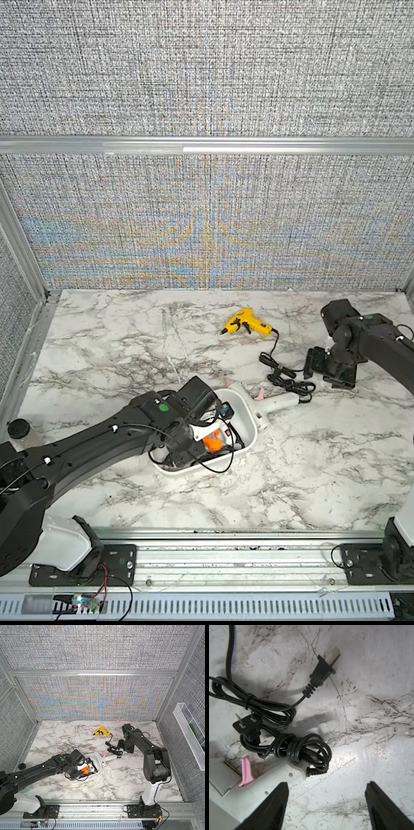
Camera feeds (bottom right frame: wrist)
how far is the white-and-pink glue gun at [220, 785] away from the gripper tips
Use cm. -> 17.8 centimeters.
